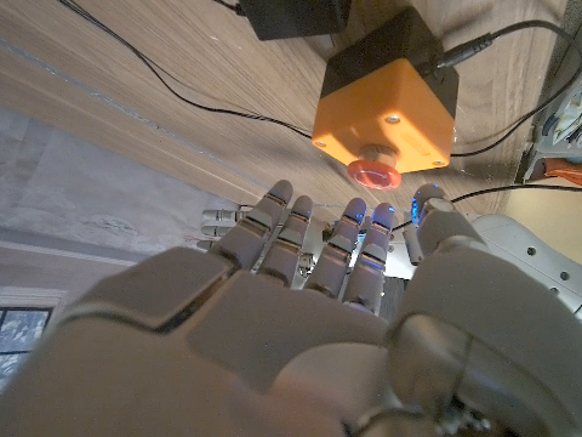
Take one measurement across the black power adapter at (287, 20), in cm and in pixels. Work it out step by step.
Actual span ≈ 5.6 cm
Opposite edges: (249, 20), (347, 20)
Span in the image = 347 − 249 = 98 px
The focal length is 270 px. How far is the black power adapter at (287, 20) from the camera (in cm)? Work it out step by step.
Depth = focal length × actual span ÷ span in the image = 270 × 5.6 ÷ 98 = 15.4 cm
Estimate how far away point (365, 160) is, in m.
0.19
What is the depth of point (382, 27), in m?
0.17
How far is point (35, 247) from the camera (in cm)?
47.8
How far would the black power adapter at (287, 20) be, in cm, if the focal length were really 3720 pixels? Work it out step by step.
Depth = focal length × actual span ÷ span in the image = 3720 × 5.6 ÷ 98 = 212.6 cm
